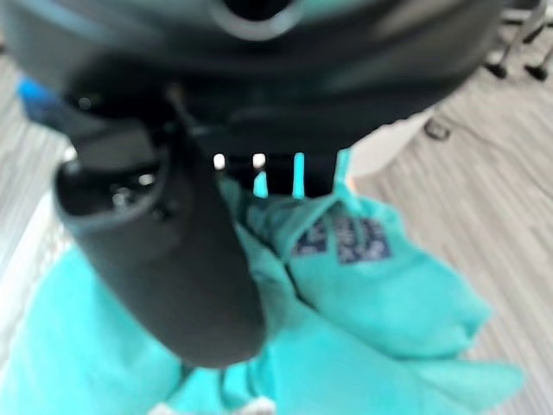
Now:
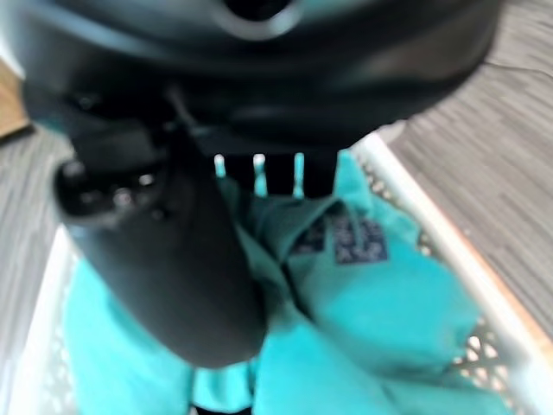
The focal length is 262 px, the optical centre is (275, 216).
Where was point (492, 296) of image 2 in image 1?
hidden
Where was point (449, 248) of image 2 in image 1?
hidden
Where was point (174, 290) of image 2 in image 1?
on the gripper
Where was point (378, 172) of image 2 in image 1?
hidden
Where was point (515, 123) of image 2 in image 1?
[477, 189]
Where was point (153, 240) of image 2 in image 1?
on the gripper
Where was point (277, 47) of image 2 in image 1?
on the gripper
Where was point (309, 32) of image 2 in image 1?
on the gripper
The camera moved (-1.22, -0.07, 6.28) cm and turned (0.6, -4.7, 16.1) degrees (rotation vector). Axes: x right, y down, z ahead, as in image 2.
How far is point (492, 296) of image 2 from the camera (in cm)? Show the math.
Match in image 1: hidden, so can't triangulate
Estimated depth ≈ 12.8 cm
